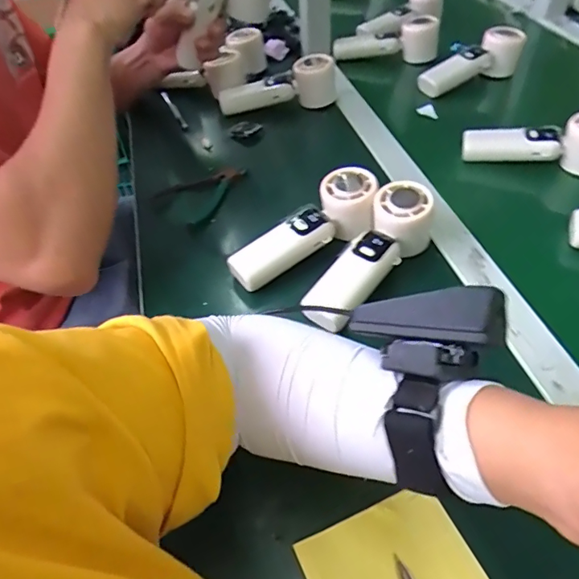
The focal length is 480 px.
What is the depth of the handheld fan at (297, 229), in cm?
47.7
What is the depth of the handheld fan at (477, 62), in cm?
71.1
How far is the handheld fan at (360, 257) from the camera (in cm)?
46.3
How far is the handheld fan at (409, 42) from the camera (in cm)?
76.9
